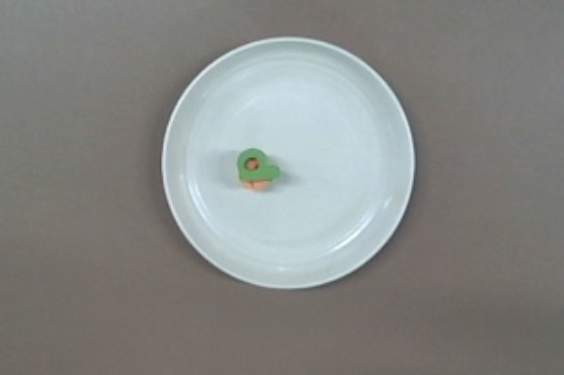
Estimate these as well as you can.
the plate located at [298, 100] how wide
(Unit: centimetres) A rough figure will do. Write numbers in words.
Twenty centimetres

